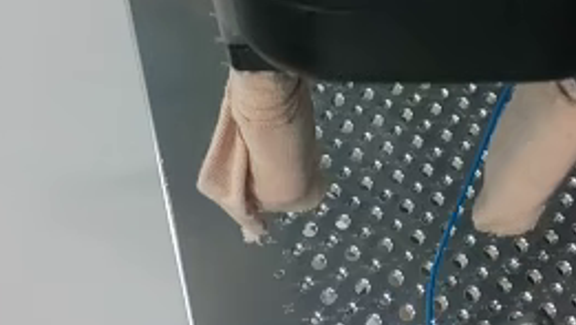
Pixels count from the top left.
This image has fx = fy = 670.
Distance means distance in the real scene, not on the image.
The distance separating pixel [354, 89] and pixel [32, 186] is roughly 19.9 cm.
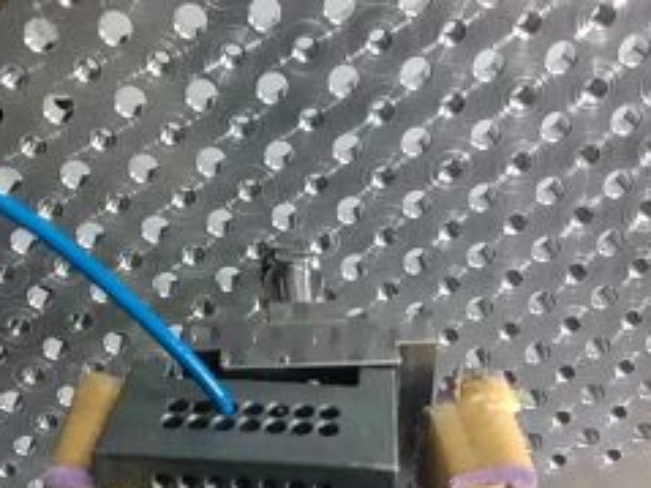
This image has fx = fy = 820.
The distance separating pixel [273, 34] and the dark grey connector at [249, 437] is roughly 14.2 cm.
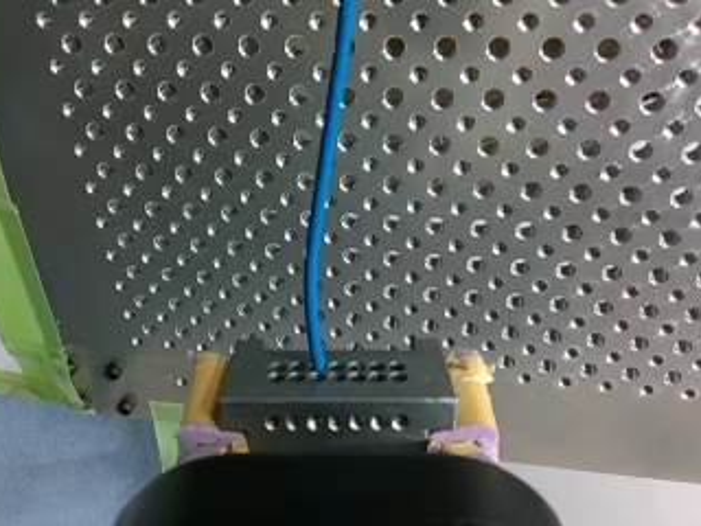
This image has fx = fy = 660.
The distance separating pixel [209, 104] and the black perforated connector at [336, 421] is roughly 21.7 cm.
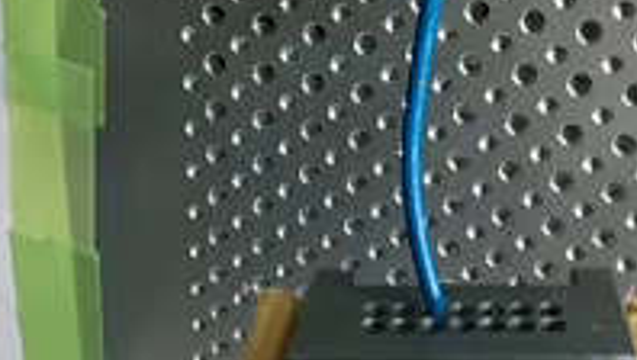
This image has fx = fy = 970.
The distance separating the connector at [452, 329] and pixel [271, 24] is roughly 27.0 cm.
